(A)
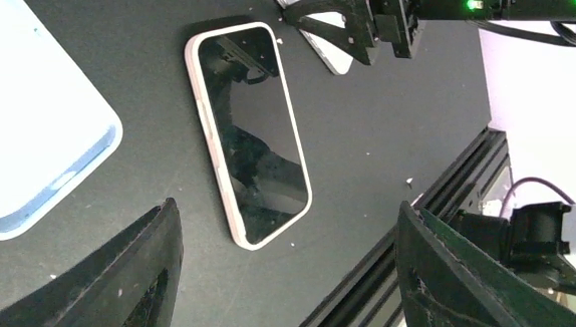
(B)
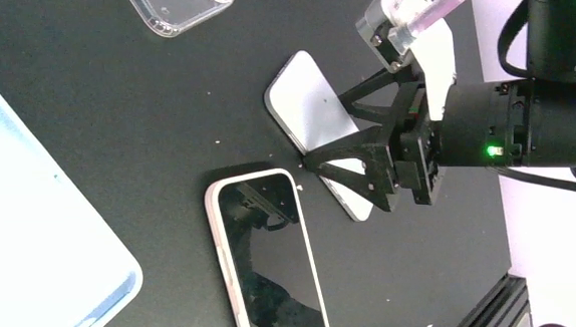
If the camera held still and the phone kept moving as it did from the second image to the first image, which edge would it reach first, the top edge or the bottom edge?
the top edge
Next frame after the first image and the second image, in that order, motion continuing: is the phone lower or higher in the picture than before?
lower
